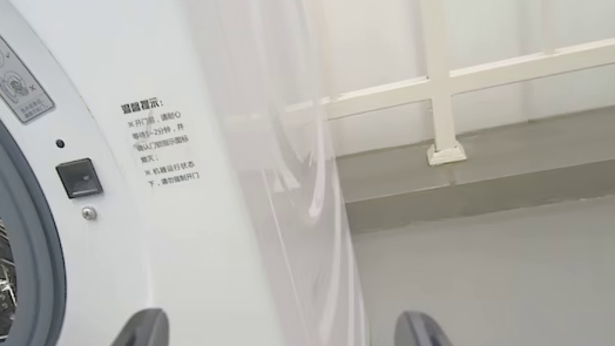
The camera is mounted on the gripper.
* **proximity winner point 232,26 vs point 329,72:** point 232,26
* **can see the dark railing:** no
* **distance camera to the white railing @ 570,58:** 40.4 in
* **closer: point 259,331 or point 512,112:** point 259,331
